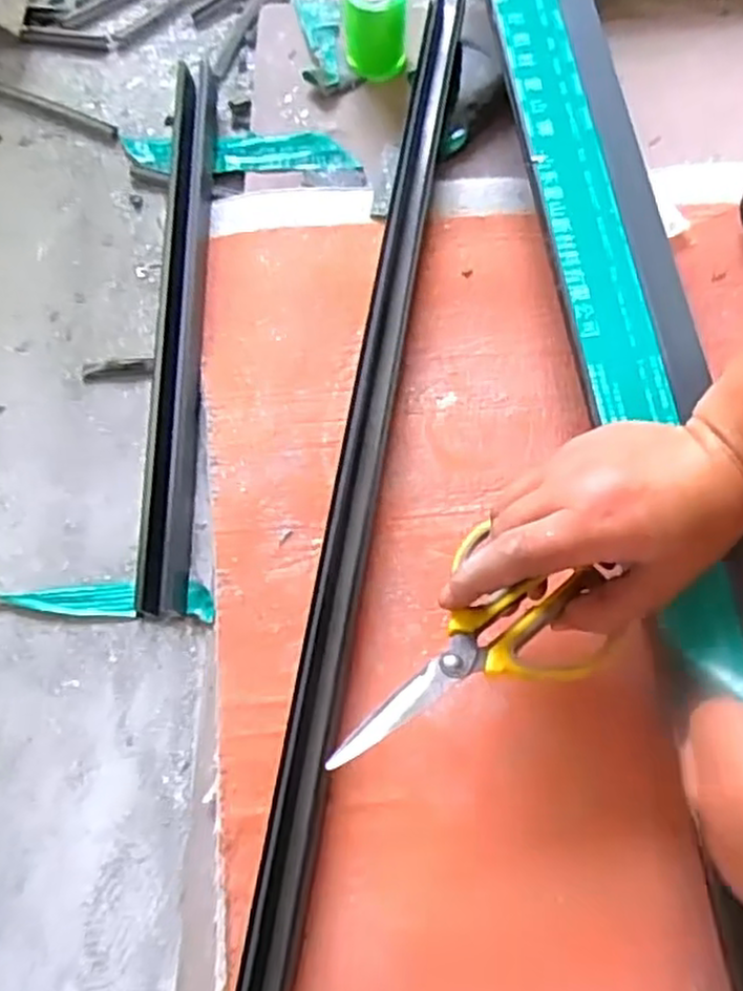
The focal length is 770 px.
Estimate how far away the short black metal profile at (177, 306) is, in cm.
50.3
